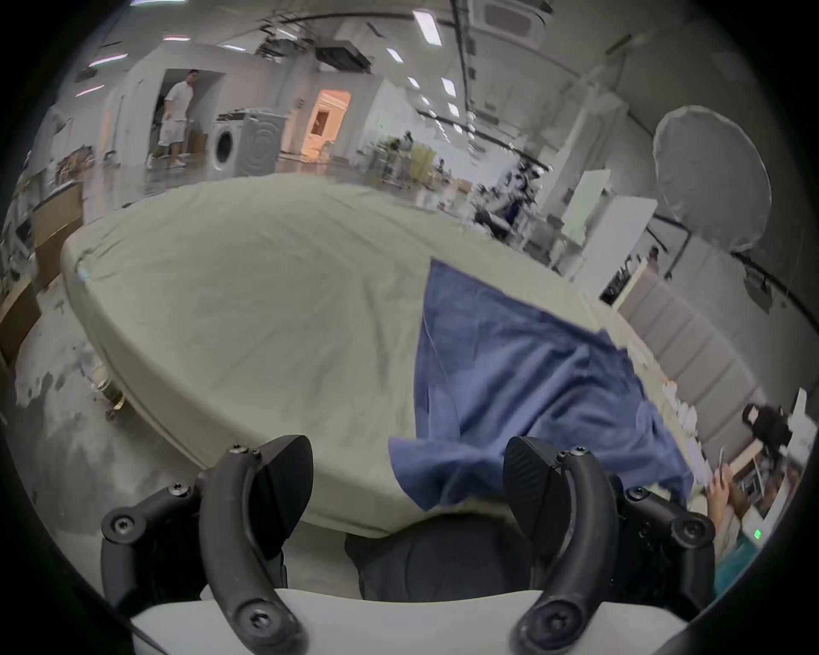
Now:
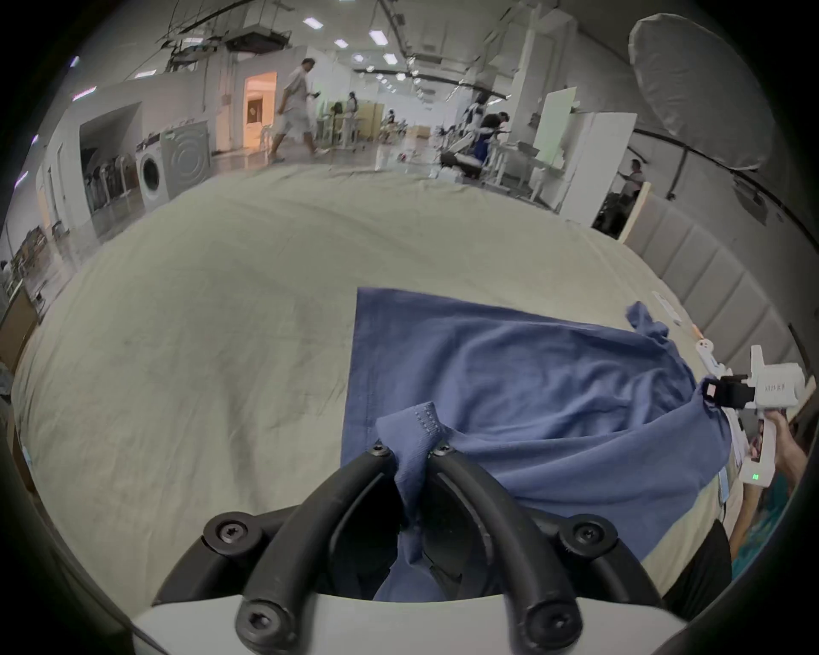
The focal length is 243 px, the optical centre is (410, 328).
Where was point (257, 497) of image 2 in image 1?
[355, 293]
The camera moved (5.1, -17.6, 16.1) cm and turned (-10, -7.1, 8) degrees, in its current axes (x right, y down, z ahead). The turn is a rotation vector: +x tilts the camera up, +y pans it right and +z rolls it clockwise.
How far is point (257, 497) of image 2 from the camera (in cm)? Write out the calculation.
Same point in image 1: (355, 293)
Lens distortion: too large to triangulate
Estimated depth: about 9.9 cm
